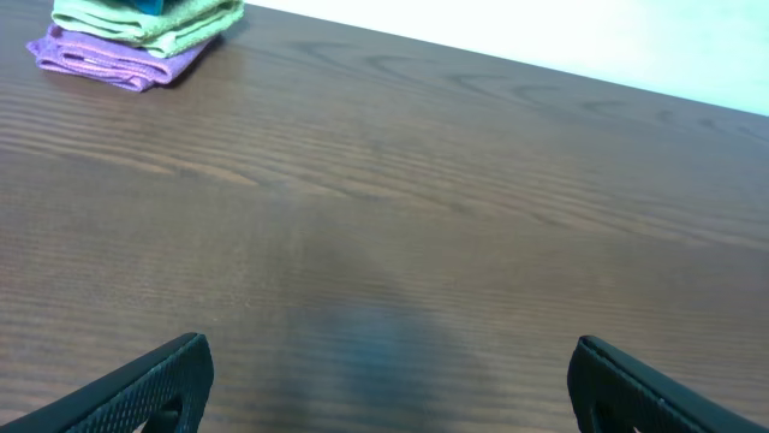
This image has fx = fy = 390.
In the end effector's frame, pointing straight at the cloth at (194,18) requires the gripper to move up.
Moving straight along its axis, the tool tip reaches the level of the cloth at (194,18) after 36cm.
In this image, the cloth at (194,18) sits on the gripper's left.
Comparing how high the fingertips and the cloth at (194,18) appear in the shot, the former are lower.
